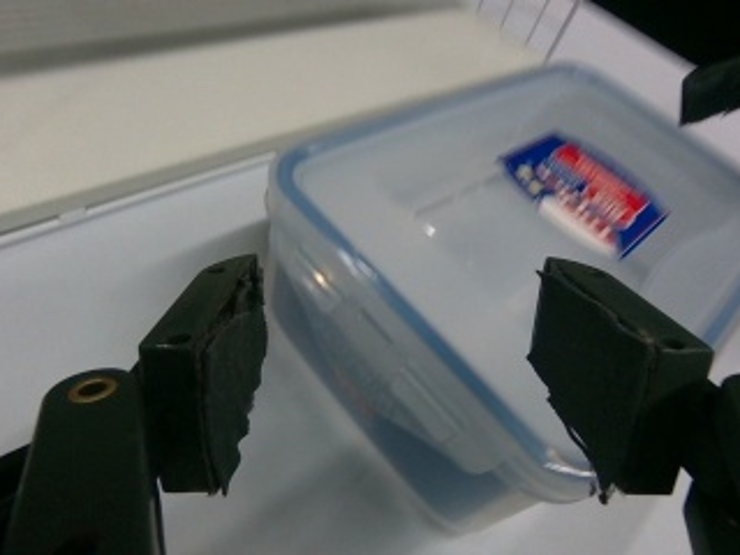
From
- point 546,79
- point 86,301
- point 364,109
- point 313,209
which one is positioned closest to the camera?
point 313,209

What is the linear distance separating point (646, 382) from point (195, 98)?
0.768 feet

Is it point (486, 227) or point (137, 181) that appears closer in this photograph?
point (486, 227)

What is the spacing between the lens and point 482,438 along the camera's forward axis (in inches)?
4.41

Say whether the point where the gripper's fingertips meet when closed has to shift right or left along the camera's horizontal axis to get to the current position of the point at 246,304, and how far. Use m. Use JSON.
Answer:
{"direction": "left", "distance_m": 0.029}

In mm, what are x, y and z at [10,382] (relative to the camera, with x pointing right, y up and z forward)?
(-112, -33, 152)

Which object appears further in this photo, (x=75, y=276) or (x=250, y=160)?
(x=250, y=160)

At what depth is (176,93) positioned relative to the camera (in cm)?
24.0

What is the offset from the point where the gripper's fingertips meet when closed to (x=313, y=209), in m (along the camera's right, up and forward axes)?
(-0.021, 0.020, 0.022)

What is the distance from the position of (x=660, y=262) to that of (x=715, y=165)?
0.298 ft

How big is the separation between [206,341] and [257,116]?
0.198m

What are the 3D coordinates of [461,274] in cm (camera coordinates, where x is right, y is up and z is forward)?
(2.4, 0.1, 13.6)

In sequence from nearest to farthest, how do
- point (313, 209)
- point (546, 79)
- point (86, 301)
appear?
point (313, 209)
point (86, 301)
point (546, 79)

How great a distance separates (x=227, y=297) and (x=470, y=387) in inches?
2.32

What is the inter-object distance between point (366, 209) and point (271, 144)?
0.122 meters

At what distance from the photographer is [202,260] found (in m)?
0.200

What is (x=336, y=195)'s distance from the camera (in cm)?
14.1

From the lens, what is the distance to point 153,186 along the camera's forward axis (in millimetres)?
210

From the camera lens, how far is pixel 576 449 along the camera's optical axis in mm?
111

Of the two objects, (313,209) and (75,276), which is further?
(75,276)

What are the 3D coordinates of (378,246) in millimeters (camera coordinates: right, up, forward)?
(2, 8, 133)

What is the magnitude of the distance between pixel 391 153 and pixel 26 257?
13.8 centimetres

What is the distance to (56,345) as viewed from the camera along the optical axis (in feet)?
0.534

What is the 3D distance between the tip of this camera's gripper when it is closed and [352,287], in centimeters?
1.5

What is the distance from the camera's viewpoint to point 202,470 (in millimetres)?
74

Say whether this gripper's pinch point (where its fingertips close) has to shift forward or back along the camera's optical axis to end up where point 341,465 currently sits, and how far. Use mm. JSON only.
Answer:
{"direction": "forward", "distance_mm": 53}

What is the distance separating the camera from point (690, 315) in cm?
15.2
